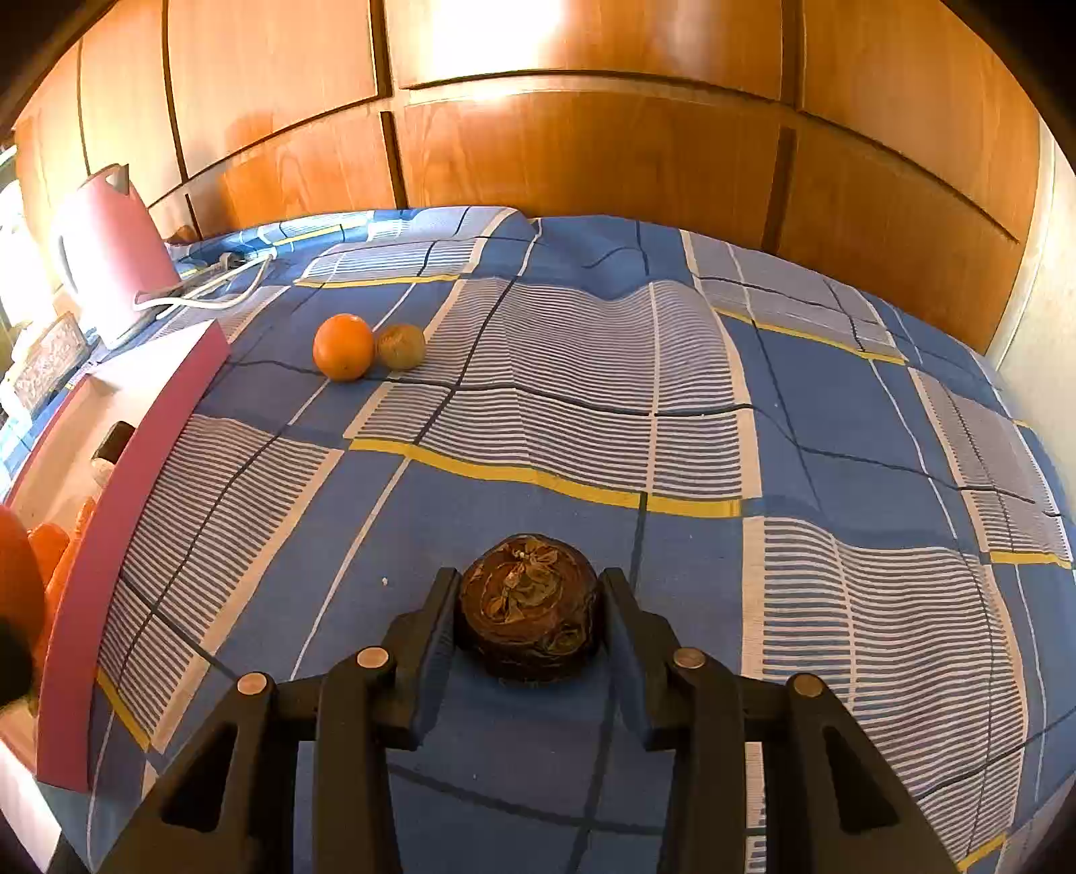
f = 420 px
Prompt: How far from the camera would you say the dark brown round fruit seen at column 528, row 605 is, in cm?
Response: 10.3 cm

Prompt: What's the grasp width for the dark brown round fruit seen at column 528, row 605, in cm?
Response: 3.7 cm

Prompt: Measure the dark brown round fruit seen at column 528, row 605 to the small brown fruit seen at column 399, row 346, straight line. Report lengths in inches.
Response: 5.8 in

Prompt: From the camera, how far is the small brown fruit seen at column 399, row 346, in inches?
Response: 7.6 in

